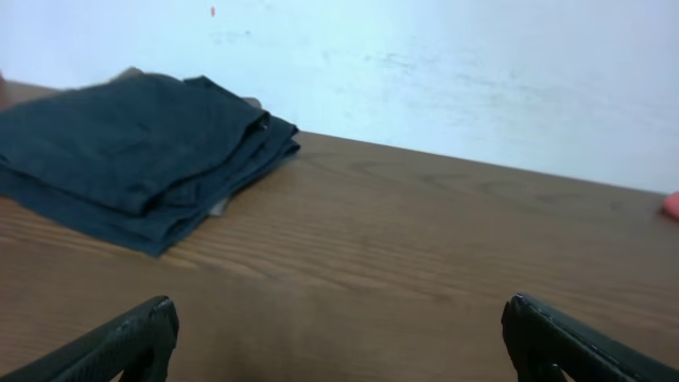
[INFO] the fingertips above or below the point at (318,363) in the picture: Above
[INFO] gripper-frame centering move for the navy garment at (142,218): Left 189 mm; down 94 mm
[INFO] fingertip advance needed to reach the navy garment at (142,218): 211 mm
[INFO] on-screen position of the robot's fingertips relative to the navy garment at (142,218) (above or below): Below
